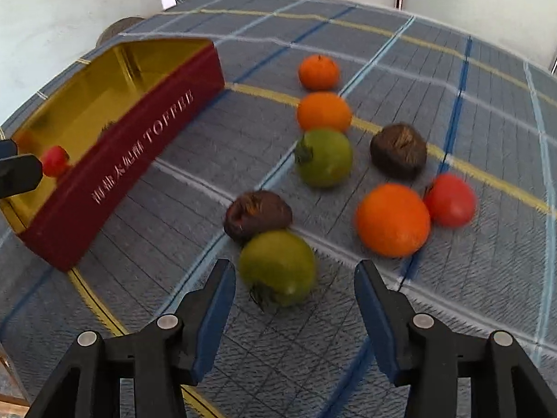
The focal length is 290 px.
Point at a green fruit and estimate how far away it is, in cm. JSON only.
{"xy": [276, 262], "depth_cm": 12.1}
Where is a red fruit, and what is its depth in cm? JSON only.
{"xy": [449, 199], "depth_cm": 14.3}
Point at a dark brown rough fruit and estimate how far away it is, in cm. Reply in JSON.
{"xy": [397, 147], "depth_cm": 17.1}
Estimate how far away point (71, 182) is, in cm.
14.0
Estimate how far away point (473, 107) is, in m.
0.230
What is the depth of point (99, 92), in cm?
28.5
